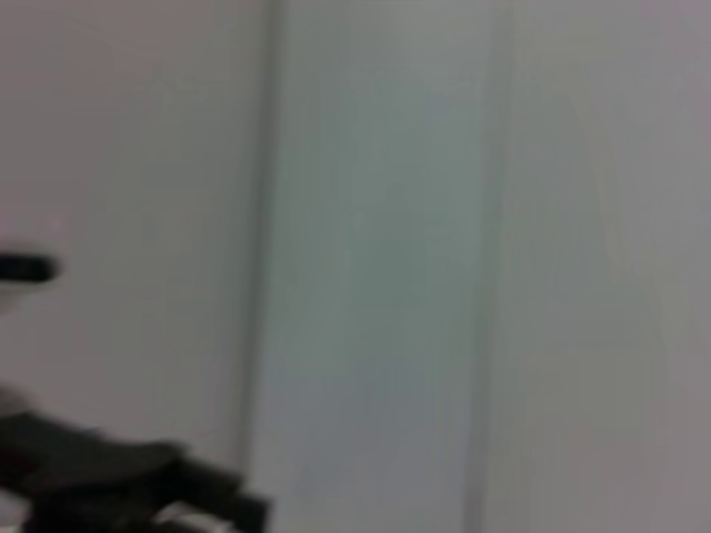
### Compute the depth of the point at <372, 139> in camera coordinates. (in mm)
733mm.

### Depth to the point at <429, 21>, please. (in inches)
28in.

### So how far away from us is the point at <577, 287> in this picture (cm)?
59cm.

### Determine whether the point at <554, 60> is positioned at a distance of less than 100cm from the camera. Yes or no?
Yes.

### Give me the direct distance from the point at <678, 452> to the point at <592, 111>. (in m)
0.29m.

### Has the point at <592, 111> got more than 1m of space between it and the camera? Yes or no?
No.

